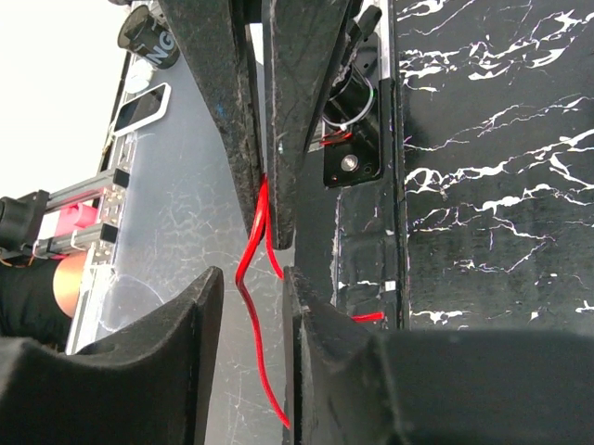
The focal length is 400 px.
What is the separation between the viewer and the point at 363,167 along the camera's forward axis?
44.7cm

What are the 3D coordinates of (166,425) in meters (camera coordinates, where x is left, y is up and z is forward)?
(0.023, -0.035, 0.067)

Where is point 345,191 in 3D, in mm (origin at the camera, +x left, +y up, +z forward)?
(-54, 35, 457)

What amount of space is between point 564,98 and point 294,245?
0.29m

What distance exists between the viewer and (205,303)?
10.6cm

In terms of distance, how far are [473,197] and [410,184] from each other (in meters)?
0.06

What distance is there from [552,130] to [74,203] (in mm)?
823

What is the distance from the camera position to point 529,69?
0.39 metres

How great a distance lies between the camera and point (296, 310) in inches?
3.85

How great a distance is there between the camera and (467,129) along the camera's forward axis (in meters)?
0.40

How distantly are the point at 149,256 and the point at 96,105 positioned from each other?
1.75m

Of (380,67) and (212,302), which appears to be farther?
(380,67)

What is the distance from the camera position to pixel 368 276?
410mm

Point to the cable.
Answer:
(258, 342)

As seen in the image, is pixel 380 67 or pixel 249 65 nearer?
pixel 249 65

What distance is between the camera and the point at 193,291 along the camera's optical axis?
11.2cm

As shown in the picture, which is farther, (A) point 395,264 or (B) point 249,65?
(A) point 395,264

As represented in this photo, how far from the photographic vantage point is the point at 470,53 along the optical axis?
42.5cm
